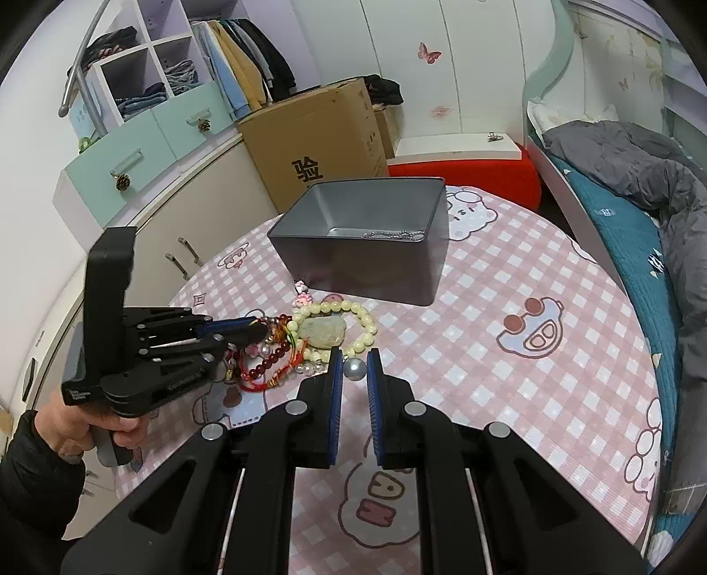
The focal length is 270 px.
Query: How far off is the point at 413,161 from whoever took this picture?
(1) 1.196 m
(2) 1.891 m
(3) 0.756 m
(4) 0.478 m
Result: (1) 1.196 m
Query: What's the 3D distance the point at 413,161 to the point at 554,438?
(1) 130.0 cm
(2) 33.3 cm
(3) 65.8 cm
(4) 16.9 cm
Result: (1) 130.0 cm
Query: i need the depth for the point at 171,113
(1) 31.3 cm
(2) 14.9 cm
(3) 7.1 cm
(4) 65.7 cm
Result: (4) 65.7 cm
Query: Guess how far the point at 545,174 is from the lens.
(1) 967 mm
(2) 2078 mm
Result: (1) 967 mm
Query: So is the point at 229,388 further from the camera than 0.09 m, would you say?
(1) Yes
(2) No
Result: (1) Yes
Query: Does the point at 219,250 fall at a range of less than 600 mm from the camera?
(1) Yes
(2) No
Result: (2) No
